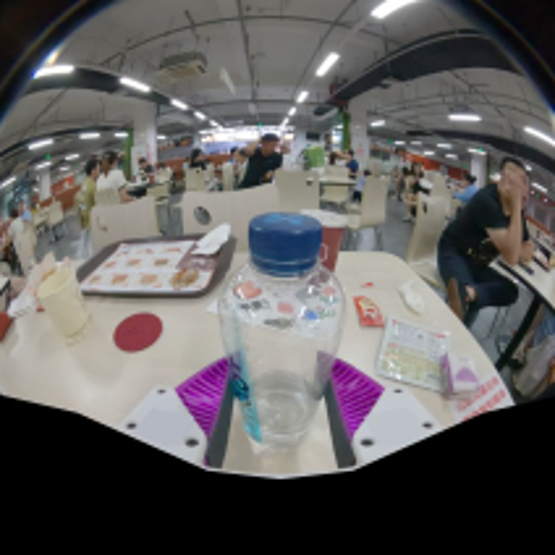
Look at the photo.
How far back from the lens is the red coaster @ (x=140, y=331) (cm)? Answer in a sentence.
The red coaster @ (x=140, y=331) has a depth from the camera of 30.6 cm.
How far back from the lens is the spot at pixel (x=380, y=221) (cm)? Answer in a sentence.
The spot at pixel (x=380, y=221) has a depth from the camera of 180.7 cm.
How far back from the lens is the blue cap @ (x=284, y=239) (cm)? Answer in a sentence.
The blue cap @ (x=284, y=239) has a depth from the camera of 7.9 cm.
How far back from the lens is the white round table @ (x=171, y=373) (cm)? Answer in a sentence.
The white round table @ (x=171, y=373) has a depth from the camera of 24.8 cm.
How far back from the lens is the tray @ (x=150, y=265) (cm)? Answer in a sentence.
The tray @ (x=150, y=265) has a depth from the camera of 47.7 cm.
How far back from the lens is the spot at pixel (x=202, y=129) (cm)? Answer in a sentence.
The spot at pixel (x=202, y=129) has a depth from the camera of 598.8 cm.
